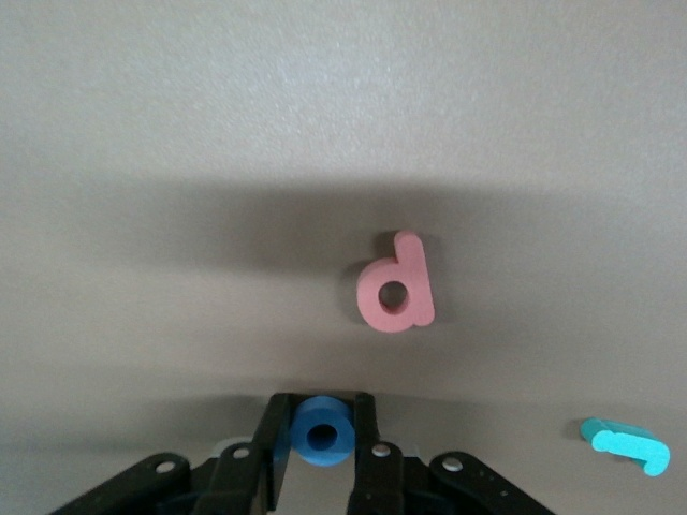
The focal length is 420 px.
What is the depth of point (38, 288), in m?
0.145
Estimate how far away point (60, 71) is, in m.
0.128
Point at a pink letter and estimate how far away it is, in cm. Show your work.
Pixel: (406, 270)
Endpoints: (358, 288), (427, 277)
Size in pixels = √((427 − 358)² + (288 − 277)²) = 70 px
Actual size ≈ 2.3 cm
Depth = focal length × actual size / size in pixels = 420 × 2.3 / 70 = 13.8 cm
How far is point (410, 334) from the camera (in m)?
0.151
